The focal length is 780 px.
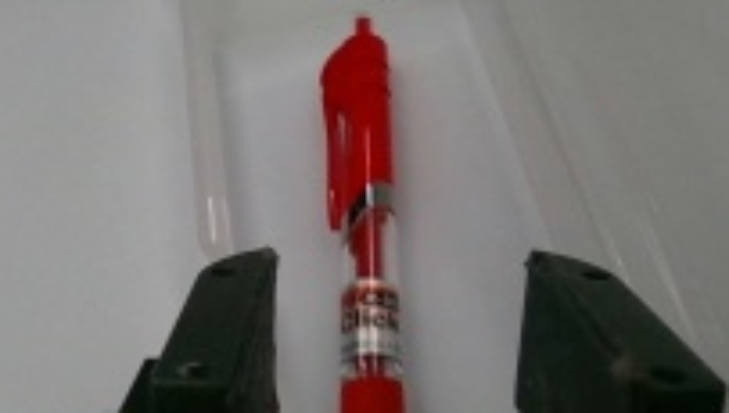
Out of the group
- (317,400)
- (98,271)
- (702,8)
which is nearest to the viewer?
(317,400)

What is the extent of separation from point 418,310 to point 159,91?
9.3cm

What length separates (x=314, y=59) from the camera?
202mm

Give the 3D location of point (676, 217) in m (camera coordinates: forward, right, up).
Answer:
(0.164, 0.064, -0.002)

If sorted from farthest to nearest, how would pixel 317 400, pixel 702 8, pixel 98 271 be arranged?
pixel 702 8 → pixel 98 271 → pixel 317 400

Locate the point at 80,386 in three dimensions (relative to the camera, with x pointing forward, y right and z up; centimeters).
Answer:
(15.7, -5.9, -3.7)

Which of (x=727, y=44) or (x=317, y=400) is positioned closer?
(x=317, y=400)

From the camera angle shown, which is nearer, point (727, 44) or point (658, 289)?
point (658, 289)

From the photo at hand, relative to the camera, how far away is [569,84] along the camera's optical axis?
18.7 cm

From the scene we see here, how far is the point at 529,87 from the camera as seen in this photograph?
0.614 ft

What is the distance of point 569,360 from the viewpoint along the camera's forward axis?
0.086 m

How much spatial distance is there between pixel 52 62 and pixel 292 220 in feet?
0.299

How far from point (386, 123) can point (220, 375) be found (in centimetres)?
10.8

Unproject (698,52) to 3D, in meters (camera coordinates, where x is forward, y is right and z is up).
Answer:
(0.188, 0.077, 0.036)

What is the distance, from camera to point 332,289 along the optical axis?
0.163 meters

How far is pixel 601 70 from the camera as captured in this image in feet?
0.618

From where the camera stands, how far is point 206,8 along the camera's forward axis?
217 mm

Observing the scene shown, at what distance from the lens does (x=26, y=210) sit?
0.608 ft

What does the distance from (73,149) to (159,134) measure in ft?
0.074

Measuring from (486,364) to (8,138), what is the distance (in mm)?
135

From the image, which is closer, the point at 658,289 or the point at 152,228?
the point at 658,289

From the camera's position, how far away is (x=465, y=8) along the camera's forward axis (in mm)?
205

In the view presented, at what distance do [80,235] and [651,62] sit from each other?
13.9 centimetres
